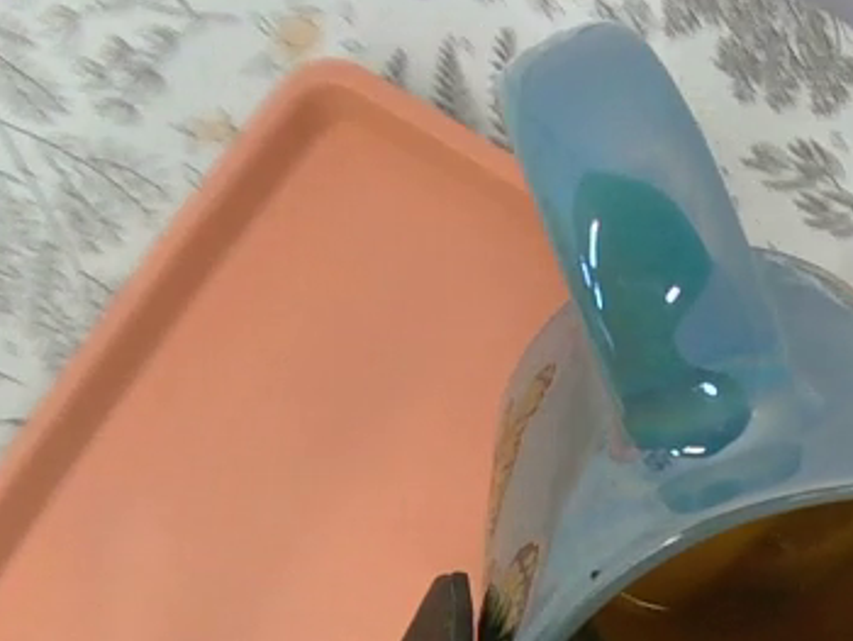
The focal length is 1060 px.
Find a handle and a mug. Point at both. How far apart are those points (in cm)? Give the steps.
Handle: pixel (608, 140), depth ~ 10.9 cm
Mug: pixel (844, 571), depth ~ 17.3 cm
Offset in the image plane ~ 6.8 cm
Depth offset = 17.3 - 10.9 = 6.4 cm
Total distance = sqrt(offset in the image plane**2 + depth offset**2) = sqrt(6.8**2 + 6.4**2) = 9.3 cm
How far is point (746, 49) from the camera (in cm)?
35.4
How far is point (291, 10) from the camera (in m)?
0.360
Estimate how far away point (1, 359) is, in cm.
35.3
